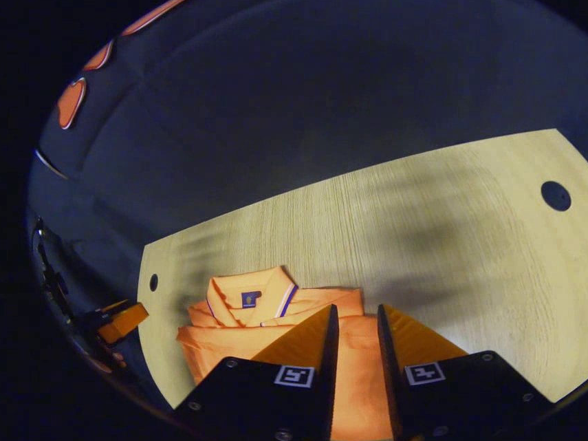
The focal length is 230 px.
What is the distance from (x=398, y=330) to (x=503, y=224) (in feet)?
0.717

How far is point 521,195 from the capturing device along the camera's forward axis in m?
0.171

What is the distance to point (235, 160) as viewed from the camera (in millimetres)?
298

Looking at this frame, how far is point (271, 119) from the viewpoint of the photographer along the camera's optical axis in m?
0.228

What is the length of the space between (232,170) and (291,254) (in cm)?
16.6

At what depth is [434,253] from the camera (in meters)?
0.212

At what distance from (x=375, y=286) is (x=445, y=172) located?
20.8 cm

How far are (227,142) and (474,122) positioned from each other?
0.339 meters

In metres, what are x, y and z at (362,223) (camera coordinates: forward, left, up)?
(0.284, -0.090, -0.004)

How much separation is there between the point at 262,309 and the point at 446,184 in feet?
1.060

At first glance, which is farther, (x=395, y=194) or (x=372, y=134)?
(x=395, y=194)

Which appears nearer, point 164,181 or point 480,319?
point 480,319

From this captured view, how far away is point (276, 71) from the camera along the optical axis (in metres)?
0.166

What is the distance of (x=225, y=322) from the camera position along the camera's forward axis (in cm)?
30.5

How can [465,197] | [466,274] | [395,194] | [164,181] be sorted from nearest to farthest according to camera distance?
[466,274], [465,197], [395,194], [164,181]

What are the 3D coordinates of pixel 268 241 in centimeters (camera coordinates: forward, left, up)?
(35.2, 4.2, -3.8)

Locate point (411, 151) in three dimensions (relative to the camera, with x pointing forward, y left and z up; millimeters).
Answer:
(283, -172, 120)

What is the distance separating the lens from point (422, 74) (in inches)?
5.87

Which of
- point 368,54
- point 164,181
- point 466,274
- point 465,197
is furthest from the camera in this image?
point 164,181

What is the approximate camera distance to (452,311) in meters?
0.168

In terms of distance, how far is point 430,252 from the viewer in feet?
0.709

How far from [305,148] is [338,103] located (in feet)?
0.290

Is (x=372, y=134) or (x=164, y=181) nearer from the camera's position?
(x=372, y=134)
